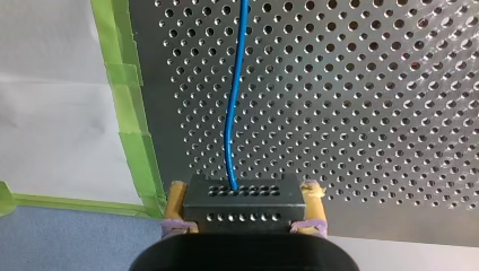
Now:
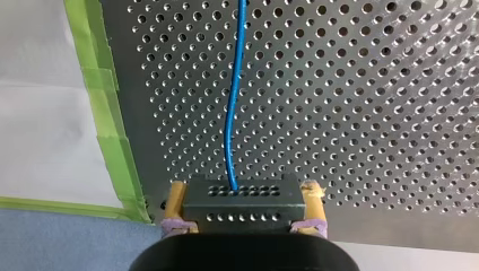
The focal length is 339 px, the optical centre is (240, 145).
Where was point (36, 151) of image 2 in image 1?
[57, 148]
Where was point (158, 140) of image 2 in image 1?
[181, 136]
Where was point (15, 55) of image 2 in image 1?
[37, 51]
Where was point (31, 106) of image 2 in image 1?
[52, 103]
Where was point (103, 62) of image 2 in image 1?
[128, 57]
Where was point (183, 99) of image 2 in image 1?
[208, 95]
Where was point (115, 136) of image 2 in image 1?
[138, 132]
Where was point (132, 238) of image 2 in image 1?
[151, 235]
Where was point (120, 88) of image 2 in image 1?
[144, 84]
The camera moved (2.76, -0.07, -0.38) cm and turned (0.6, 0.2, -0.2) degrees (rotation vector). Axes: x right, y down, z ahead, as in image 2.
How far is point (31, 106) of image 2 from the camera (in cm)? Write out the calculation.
Same point in image 1: (52, 103)
Lens distortion: small
With the camera's turn undone = (52, 103) rotated by (-0.6, -0.2, 0.2) degrees = (51, 106)
Shift in x = 51 - 31 = 20 px
Pixels from centre = 51 - 240 = -189 px
Depth = (focal length · move right - pixels from centre · move ahead) / shift = (339 · 2.76 - (-189) · (-0.38)) / 20 = (935.64 - 71.82) / 20 = 863.82 / 20 = 43.2 cm
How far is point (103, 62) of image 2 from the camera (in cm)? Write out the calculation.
Same point in image 1: (128, 57)
Lens distortion: small
With the camera's turn undone = (128, 57) rotated by (-0.6, -0.2, 0.2) degrees = (127, 60)
Shift in x = 127 - 103 = 24 px
Pixels from centre = 127 - 240 = -113 px
Depth = (focal length · move right - pixels from centre · move ahead) / shift = (339 · 2.76 - (-113) · (-0.38)) / 24 = (935.64 - 42.94) / 24 = 892.7 / 24 = 37.2 cm
